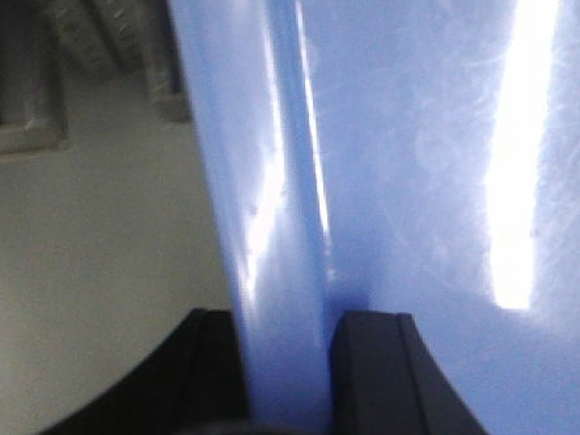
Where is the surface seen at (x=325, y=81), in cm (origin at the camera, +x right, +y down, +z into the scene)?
(0.8, -3.1, 14.8)

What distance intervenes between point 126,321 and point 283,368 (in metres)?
0.962

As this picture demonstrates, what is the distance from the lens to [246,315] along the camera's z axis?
9.4 centimetres

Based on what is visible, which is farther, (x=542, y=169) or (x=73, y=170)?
(x=73, y=170)

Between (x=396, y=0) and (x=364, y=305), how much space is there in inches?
2.82

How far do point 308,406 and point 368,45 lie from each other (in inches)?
3.37

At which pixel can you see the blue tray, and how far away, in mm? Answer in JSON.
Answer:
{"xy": [512, 195], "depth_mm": 155}

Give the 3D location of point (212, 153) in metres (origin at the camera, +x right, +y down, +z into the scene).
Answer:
(-0.012, -0.009, 0.097)

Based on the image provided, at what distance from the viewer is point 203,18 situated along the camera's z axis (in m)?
0.093

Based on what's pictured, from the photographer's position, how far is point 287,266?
9.6 centimetres

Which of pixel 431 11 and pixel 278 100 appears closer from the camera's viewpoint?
pixel 278 100

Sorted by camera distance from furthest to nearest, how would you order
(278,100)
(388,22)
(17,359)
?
(17,359) → (388,22) → (278,100)

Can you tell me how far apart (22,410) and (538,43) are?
3.471 feet

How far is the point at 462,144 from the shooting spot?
15.1 cm

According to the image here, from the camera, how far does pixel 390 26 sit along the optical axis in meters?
0.146

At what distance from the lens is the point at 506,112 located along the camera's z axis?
0.497ft

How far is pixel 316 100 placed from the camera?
5.89 inches

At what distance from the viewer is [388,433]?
0.078 m
